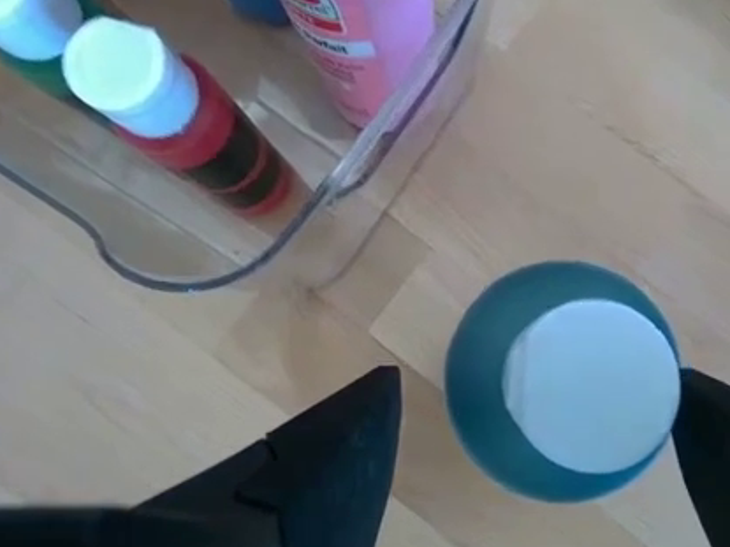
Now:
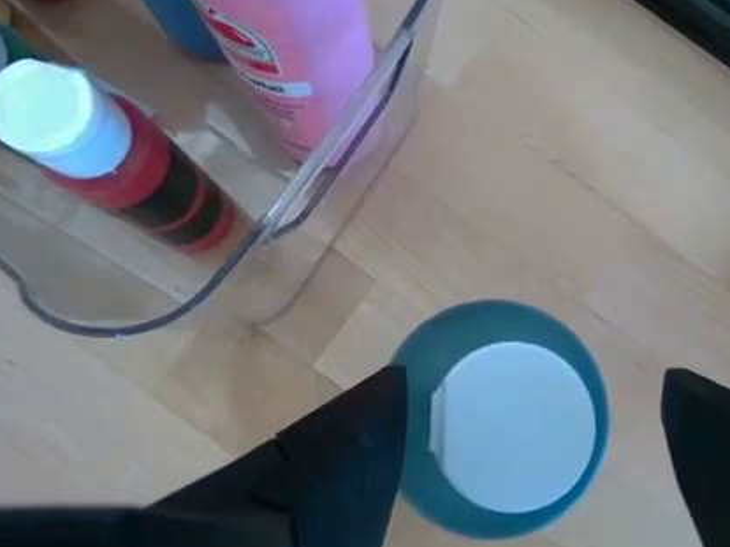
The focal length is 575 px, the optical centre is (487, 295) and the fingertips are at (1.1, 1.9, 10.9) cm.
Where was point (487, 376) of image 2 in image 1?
[568, 334]
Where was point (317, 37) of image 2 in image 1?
out of view
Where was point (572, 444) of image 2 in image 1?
[652, 404]
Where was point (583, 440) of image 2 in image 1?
[663, 403]
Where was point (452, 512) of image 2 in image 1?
[526, 470]
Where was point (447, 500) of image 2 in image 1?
[523, 457]
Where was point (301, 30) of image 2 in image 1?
out of view
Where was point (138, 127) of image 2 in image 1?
[205, 87]
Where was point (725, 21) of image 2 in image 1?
out of view
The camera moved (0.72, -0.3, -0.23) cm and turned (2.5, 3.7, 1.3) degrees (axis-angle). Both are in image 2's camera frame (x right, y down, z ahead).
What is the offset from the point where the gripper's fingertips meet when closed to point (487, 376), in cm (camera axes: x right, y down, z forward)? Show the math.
Same point in image 1: (568, 334)
Lens distortion: small
With the camera's turn undone = (568, 334) rotated by (-2.5, -3.7, -1.3) degrees = (532, 358)
Shift in x = 532 - 487 = 45 px
Pixels from centre = 532 - 487 = 45 px
Depth = (focal length × move right - pixels from centre × move ahead) / shift = (575 × 0.72 - 45 × (-0.23)) / 45 = (414 - (-10.35)) / 45 = 424.35 / 45 = 9.4 cm
Right of the camera = (x - centre x) × depth / focal length = (487 - 487) × 9.4 / 575 = 0.0 cm
Down from the camera = (y - centre y) × depth / focal length = (376 - 295) × 9.4 / 575 = 1.3 cm
Offset = (right, down, depth) - fingertips = (0.0, 1.3, 9.4) - (1.1, 1.9, 10.9) = (-1.1, -0.6, -1.5) cm
Between the fingers? maybe
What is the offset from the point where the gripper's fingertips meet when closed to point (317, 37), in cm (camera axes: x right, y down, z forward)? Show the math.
Same point in image 1: out of view, so can't triangulate
Depth by eye ≈ 16.4 cm
Right of the camera = (x - centre x) × depth / focal length = (317 - 487) × 16.4 / 575 = -4.8 cm
Down from the camera = (y - centre y) × depth / focal length = (37 - 295) × 16.4 / 575 = -7.4 cm
Offset = (right, down, depth) - fingertips = (-4.8, -7.4, 16.4) - (1.1, 1.9, 10.9) = (-5.9, -9.3, 5.5) cm
Between the fingers? no
